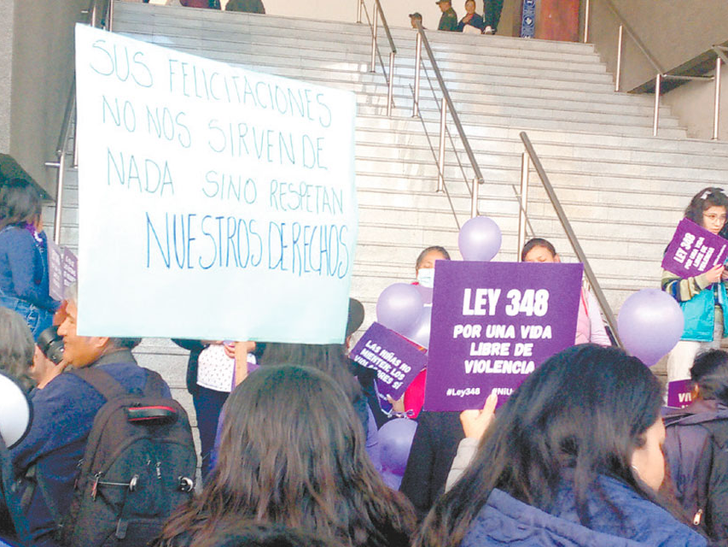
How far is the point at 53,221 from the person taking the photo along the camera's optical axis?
8029 mm

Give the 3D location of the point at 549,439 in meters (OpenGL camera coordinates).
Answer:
(0.35, -0.31, -1.91)

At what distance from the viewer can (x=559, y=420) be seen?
1.91 metres

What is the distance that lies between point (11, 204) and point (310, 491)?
3739 mm

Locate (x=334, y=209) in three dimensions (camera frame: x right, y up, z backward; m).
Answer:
(-0.09, 0.20, -3.22)

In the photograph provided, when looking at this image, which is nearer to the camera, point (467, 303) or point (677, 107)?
point (467, 303)

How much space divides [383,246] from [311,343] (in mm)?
4865

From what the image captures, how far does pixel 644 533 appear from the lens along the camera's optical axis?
178 centimetres

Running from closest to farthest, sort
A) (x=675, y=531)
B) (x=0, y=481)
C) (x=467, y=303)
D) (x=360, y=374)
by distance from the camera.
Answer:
(x=675, y=531)
(x=0, y=481)
(x=467, y=303)
(x=360, y=374)

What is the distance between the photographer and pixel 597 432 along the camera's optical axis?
1.89 metres

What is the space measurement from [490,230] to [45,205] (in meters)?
4.41

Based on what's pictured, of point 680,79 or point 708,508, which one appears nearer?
point 708,508

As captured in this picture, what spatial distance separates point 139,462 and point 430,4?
1848cm

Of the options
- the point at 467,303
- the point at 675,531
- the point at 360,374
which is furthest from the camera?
the point at 360,374

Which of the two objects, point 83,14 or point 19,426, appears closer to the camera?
point 19,426

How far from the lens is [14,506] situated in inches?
86.5

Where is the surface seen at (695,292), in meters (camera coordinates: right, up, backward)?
(1.82, -0.11, -5.50)

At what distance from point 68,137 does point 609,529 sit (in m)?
8.37

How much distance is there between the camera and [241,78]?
9.95 feet

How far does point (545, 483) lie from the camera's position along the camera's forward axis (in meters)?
1.88

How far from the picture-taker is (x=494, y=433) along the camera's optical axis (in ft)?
6.61

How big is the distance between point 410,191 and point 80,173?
21.0 ft

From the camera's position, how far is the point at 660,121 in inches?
460
